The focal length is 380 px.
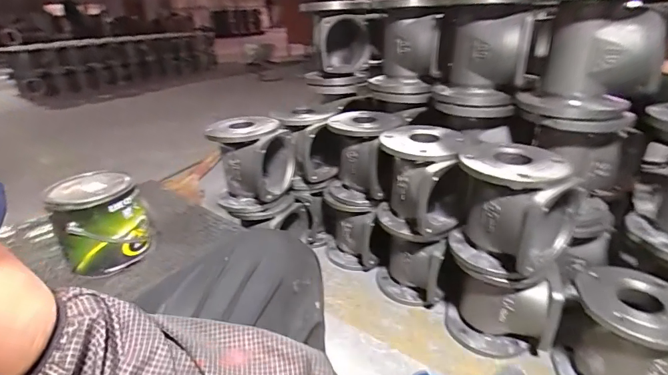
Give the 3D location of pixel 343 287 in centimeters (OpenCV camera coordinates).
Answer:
(2.5, 25.8, 96.8)

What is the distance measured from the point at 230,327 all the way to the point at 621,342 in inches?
25.34

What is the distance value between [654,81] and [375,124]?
51.9 cm

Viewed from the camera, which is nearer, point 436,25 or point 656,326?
point 656,326

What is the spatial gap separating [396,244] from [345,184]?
209 millimetres

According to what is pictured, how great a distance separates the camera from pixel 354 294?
3.079 ft

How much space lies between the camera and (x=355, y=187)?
0.96 m

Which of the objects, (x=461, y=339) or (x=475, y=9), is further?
(x=461, y=339)

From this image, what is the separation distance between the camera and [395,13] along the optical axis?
85.9 cm

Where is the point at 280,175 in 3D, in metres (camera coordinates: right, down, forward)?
(-0.147, -0.034, 1.030)

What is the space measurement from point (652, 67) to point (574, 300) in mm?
496

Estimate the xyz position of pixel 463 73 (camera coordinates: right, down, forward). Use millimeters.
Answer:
(290, -257, 848)

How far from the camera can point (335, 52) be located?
115.8cm

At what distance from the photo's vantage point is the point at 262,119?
3.126 feet

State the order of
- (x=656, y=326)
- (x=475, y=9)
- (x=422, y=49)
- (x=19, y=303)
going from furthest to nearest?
(x=422, y=49), (x=475, y=9), (x=656, y=326), (x=19, y=303)

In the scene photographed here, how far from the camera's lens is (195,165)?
1.71 metres

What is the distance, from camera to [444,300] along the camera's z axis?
0.89m

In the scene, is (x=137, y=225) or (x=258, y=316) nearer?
(x=258, y=316)

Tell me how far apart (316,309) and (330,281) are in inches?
25.52

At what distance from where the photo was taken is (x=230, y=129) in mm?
885

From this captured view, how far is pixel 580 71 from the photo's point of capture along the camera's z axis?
2.262 ft

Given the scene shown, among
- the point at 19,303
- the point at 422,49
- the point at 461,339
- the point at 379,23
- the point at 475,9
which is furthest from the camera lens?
the point at 379,23

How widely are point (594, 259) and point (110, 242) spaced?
1013mm
